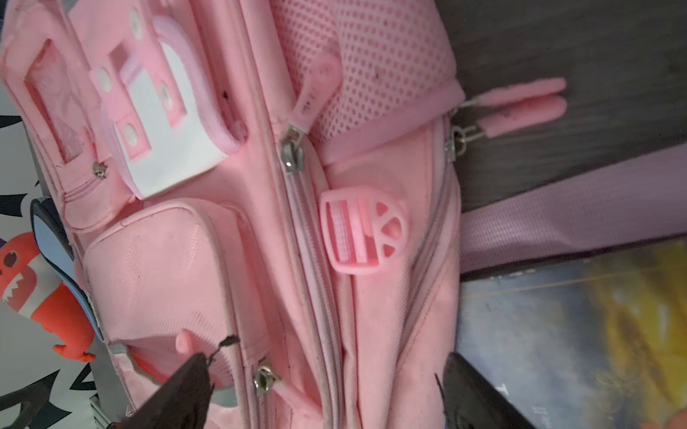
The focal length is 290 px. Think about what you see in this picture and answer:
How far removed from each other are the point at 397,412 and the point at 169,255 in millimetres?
146

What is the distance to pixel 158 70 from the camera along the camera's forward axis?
0.427 ft

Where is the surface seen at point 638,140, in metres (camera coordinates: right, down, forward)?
(0.102, -0.025, 0.107)

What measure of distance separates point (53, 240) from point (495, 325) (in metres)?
0.531

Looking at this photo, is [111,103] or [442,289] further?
[111,103]

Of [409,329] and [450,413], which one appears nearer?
[450,413]

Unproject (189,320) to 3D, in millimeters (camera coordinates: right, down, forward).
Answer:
(-89, 57, 167)

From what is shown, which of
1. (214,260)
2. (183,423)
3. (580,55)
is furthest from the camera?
(214,260)

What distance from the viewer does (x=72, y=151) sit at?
0.235 meters

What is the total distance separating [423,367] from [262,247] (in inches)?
3.57

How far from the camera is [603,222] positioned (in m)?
0.118

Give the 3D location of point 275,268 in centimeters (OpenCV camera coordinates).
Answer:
(-3.2, 2.3, 13.6)

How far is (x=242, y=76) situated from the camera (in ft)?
0.379

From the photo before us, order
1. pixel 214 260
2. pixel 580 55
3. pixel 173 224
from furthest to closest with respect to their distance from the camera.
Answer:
pixel 173 224
pixel 214 260
pixel 580 55

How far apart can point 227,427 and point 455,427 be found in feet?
0.369

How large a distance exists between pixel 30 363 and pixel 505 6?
89.6 centimetres

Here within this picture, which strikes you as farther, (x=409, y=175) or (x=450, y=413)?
(x=409, y=175)

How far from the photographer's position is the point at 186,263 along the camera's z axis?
0.157 metres

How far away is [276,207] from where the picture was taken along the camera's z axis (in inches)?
5.03

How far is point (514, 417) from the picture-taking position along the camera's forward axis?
0.070 meters

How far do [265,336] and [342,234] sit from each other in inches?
2.40

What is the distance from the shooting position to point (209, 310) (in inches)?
5.92

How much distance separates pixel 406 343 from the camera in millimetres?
136
